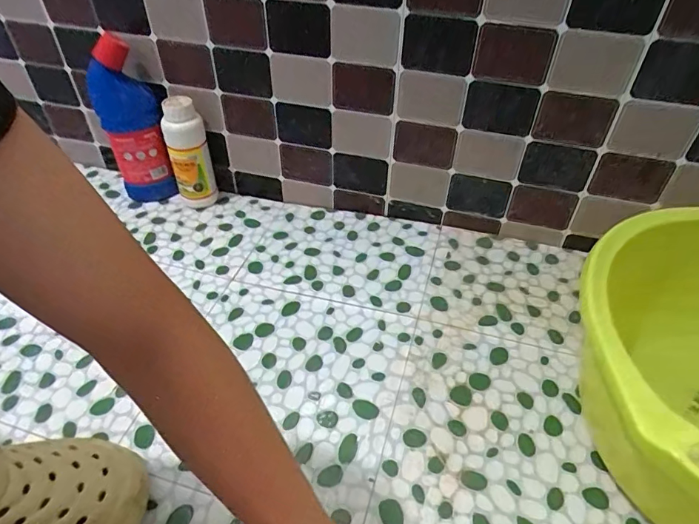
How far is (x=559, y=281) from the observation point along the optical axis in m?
0.723

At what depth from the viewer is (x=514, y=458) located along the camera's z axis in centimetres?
52.6

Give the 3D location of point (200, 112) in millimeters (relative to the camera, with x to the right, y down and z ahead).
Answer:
(-266, -267, 822)

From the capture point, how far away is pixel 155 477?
0.518 metres

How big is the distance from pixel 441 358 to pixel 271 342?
0.780 ft

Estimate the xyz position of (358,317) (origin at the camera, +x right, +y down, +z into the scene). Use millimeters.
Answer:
(14, 82, 683)

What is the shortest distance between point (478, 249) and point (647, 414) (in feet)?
1.463

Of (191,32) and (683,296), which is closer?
(683,296)

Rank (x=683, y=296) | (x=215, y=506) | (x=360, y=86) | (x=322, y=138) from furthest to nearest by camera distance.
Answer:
(x=322, y=138)
(x=360, y=86)
(x=683, y=296)
(x=215, y=506)

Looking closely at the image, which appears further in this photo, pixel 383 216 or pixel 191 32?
pixel 383 216

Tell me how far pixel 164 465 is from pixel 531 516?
0.405m

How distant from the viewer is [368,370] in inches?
24.10

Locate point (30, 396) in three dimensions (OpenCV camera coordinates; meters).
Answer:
(-0.410, 0.173, 0.593)

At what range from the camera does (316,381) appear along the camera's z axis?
0.601 m

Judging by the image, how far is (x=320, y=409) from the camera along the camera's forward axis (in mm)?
572

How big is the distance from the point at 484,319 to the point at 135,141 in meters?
0.673

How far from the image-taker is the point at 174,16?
0.724 metres

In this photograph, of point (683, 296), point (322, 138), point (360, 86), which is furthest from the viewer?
point (322, 138)

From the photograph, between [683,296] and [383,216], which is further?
[383,216]

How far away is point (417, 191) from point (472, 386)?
1.138 feet

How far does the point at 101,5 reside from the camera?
0.734m

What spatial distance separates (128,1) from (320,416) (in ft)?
2.284

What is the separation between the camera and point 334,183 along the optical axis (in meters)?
0.842
